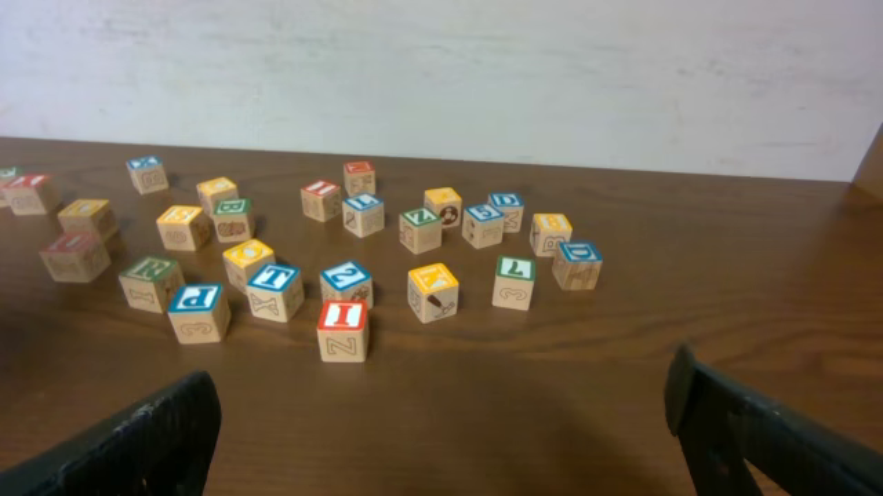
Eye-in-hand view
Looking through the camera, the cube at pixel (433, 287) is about 32.9 centimeters away.
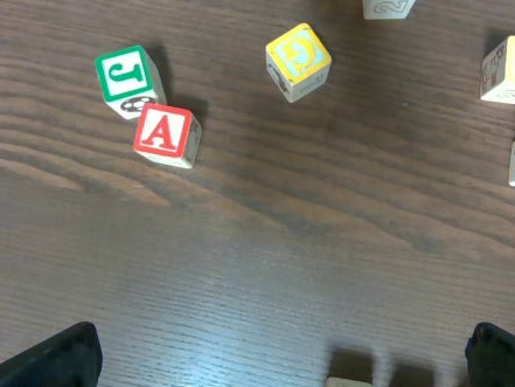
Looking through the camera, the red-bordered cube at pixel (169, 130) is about 22.3 centimeters away.
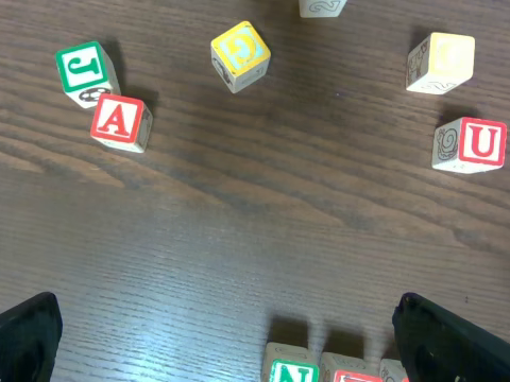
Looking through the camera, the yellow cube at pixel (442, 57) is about 22.7 centimeters away.
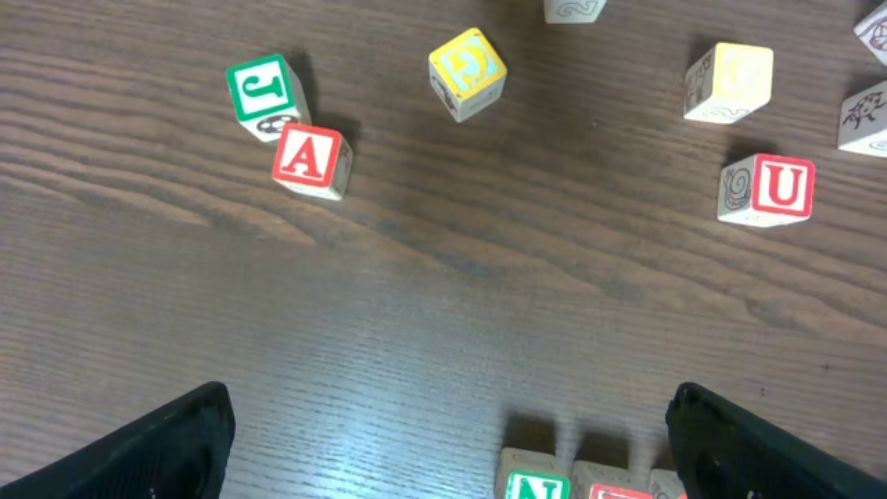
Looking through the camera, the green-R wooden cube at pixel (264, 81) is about 22.6 centimeters away.
